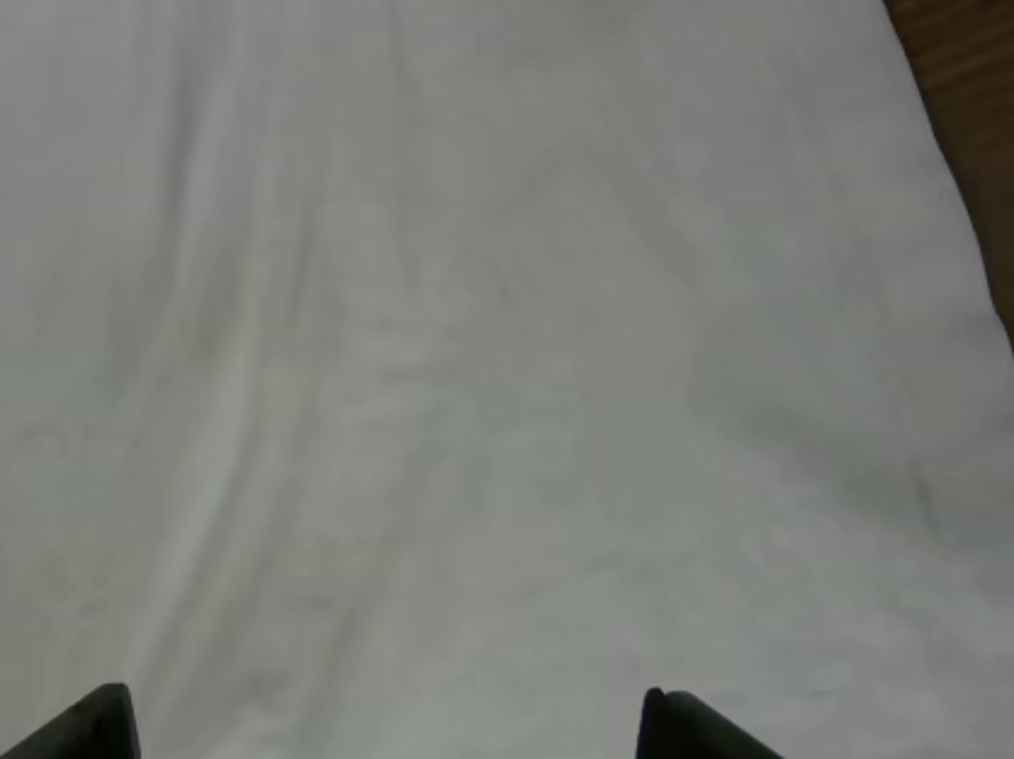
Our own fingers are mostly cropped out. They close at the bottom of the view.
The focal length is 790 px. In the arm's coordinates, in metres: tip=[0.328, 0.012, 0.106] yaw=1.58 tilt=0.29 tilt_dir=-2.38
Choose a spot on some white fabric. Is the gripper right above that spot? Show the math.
White fabric: at (351, 366)
Spot straight below the gripper: (497, 476)
Error right in the image ≈ -0.039 m
Error up in the image ≈ 0.028 m
Image right, in the arm's axes = (cos(yaw), sin(yaw)) = (cos(1.58), sin(1.58)) = (-0.009, 1.000)
Image up, in the arm's axes = (-sin(yaw), cos(yaw)) = (-1.000, -0.009)
Move = error right × image right + error up × image up = -0.039 × (-0.009, 1.000) + 0.028 × (-1.000, -0.009) = (-0.028, -0.039) m
New position = tip + move = (0.328, 0.012) + (-0.028, -0.039) = (0.300, -0.027) m
Distance to move = √((-0.028)² + (-0.039)²) = 0.048 m
Lined up (within 0.02 m)? 0.048 ≥ 0.02, so no
